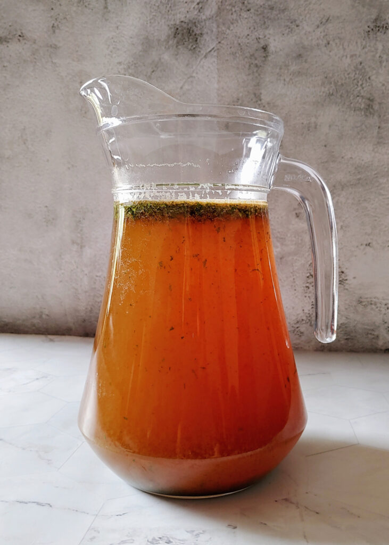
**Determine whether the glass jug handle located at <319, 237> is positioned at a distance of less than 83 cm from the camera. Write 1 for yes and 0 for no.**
1

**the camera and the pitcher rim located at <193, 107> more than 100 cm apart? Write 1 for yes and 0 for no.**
0

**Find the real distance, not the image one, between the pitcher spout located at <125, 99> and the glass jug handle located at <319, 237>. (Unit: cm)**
Approx. 14.7 cm

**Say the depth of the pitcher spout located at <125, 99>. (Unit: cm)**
Approx. 43.5 cm

